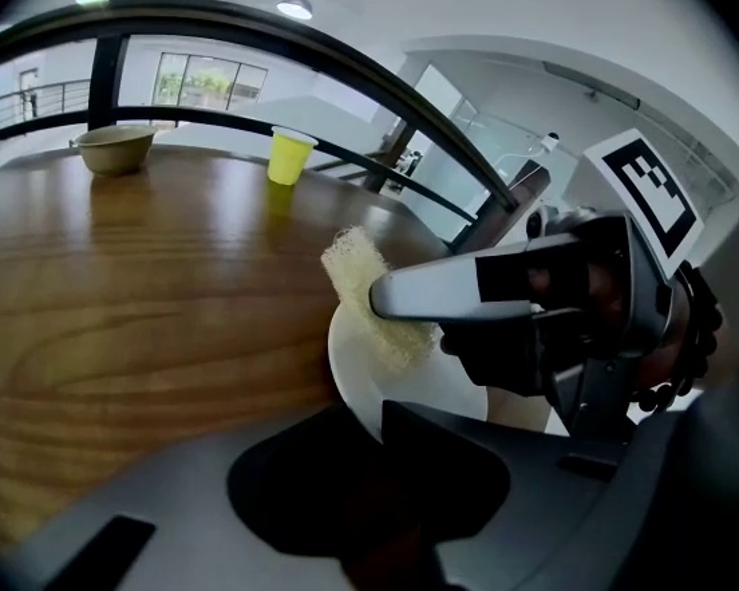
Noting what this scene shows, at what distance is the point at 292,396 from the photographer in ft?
0.335

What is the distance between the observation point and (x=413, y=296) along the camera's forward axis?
0.096 meters

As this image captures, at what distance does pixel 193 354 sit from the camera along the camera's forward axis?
0.087 metres

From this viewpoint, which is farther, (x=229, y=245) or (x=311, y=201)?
(x=311, y=201)

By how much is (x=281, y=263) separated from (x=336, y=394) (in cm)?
11.9

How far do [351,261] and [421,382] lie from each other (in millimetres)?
99

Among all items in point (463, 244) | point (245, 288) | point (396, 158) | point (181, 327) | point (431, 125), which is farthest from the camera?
point (396, 158)

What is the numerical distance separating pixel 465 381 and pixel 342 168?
2.300 meters

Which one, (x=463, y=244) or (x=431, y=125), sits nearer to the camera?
(x=431, y=125)

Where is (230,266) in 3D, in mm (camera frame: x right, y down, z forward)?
(-108, -24, 139)

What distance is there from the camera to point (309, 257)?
193 millimetres

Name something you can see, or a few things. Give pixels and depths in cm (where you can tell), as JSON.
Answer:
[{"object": "white plate", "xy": [408, 391], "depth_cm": 13.2}, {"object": "dark railing", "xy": [273, 46]}]

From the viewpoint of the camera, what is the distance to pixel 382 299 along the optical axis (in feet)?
0.353

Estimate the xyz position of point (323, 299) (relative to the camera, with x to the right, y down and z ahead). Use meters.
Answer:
(-0.038, 0.003, 0.164)

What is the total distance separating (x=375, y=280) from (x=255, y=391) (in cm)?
9.0

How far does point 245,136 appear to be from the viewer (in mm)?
1296

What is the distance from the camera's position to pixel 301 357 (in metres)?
0.121

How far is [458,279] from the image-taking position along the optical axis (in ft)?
0.273
